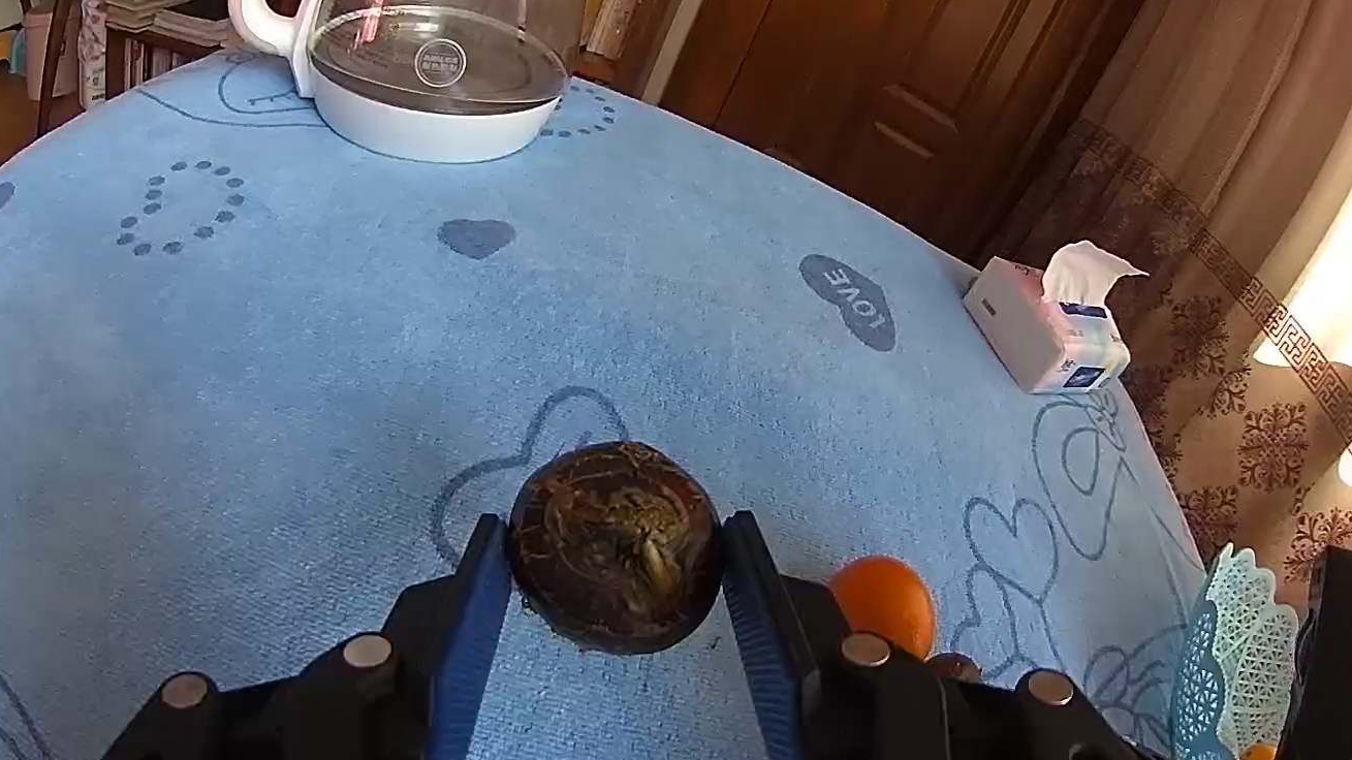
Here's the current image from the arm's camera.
**I need the width of the dark brown round fruit at (614, 540). In m, please. Leave out the unit.**
0.039

**what depth is the tissue pack at (1049, 344) at
In m, please. Leave out the unit.**
0.340

**If you measured from the camera, would the kettle at (430, 36) or the dark brown round fruit at (614, 540) be closer?**
dark brown round fruit

